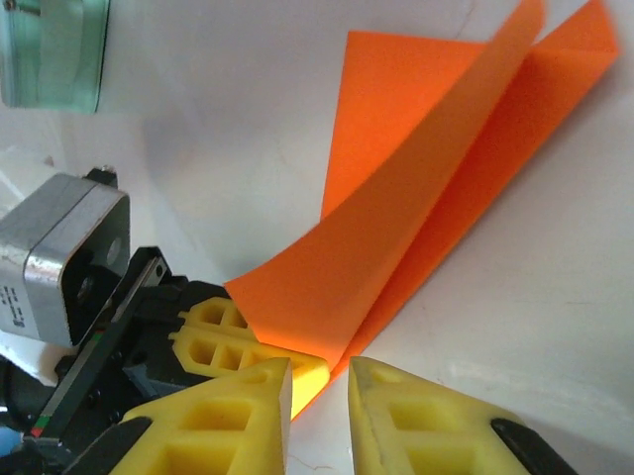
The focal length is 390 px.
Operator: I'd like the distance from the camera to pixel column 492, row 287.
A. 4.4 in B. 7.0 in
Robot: A.
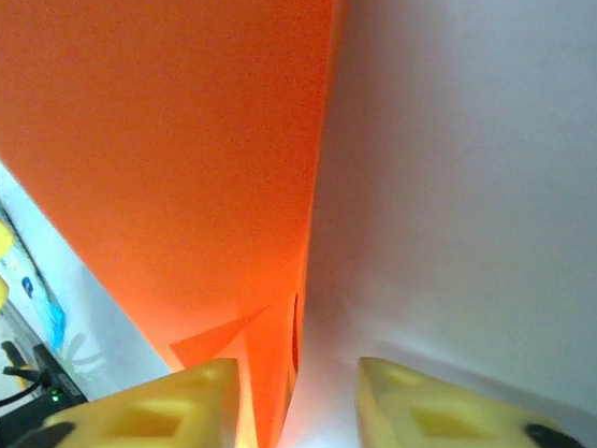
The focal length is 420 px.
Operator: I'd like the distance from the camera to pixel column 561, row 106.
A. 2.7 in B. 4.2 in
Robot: A.
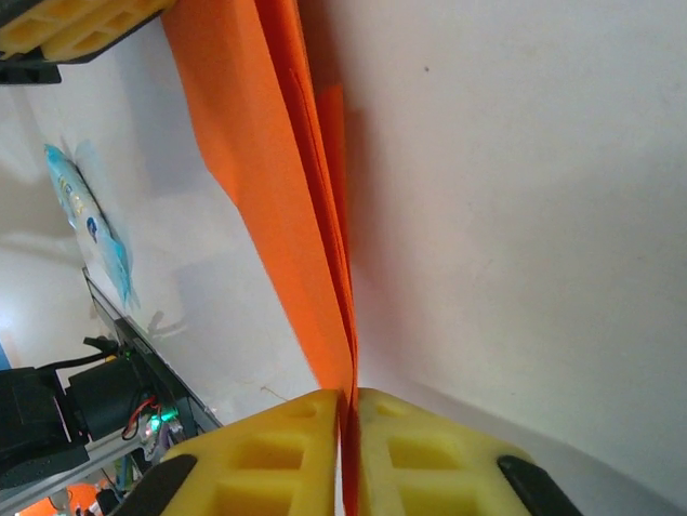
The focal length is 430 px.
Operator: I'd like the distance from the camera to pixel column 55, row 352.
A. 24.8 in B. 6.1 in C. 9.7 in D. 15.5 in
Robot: A.
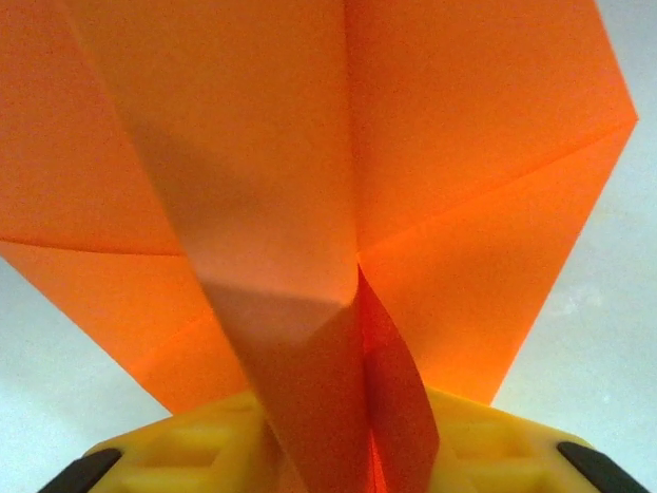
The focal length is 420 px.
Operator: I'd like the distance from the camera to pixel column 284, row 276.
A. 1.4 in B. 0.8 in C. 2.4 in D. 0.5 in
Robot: C.
